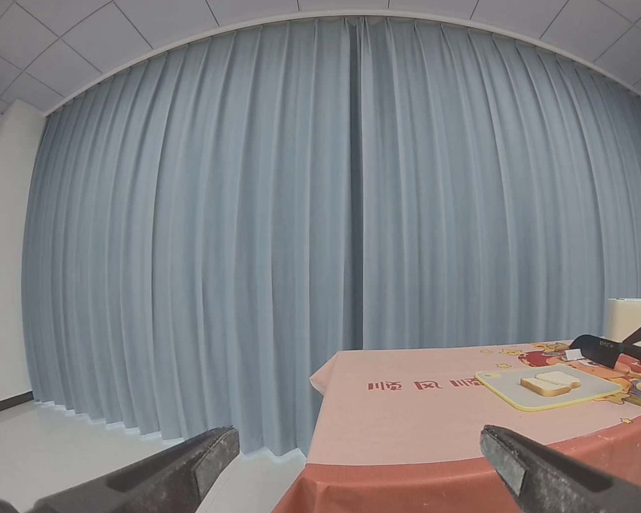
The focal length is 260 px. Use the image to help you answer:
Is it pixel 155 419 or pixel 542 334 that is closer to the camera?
pixel 542 334

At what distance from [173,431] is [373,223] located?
1.710 m

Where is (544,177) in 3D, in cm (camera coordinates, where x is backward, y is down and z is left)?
(-124.8, -54.9, -133.2)

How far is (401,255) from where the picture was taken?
1.279 metres

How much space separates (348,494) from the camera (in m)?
0.183

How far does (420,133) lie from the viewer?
4.538 ft

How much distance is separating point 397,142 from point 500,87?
92.0 centimetres

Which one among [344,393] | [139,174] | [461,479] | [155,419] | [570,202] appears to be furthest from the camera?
[139,174]

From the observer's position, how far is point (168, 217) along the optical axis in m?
1.475

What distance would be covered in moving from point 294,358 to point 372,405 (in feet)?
3.205

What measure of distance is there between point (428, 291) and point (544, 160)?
1.156 meters

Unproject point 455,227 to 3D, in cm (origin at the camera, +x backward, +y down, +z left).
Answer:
(-127.7, -17.0, -70.3)

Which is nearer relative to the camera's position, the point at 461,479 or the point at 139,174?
the point at 461,479

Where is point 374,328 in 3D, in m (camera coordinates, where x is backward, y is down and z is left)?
(-1.225, 0.348, -0.264)

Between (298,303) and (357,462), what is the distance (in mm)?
1085

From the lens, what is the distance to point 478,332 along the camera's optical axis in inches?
45.92

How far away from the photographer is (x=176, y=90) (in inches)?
63.82

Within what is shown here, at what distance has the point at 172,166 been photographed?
152.5 centimetres

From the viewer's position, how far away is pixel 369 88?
1.425 metres

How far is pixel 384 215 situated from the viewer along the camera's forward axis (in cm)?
133.2

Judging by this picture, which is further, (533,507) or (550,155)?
(550,155)

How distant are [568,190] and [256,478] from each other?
2.476 m

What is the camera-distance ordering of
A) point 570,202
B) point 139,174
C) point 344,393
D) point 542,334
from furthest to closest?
point 139,174, point 570,202, point 542,334, point 344,393
